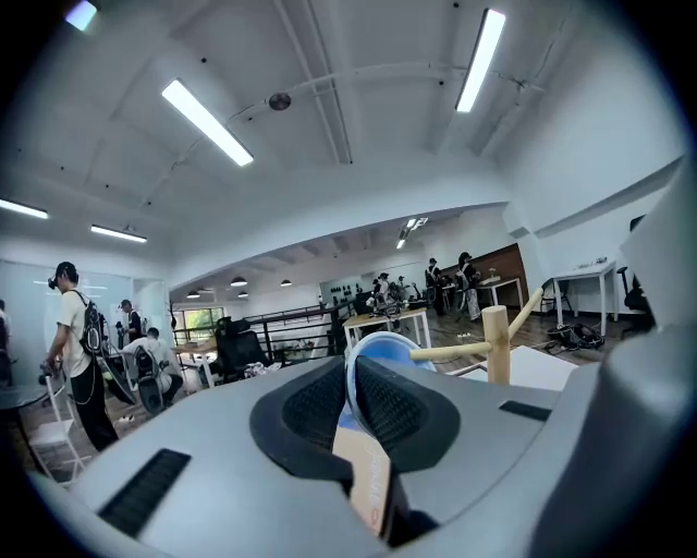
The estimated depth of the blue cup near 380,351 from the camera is 0.12 metres.
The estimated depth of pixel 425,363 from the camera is 0.12 metres.
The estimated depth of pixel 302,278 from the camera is 4.91 metres.
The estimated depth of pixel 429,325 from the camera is 3.89 metres.
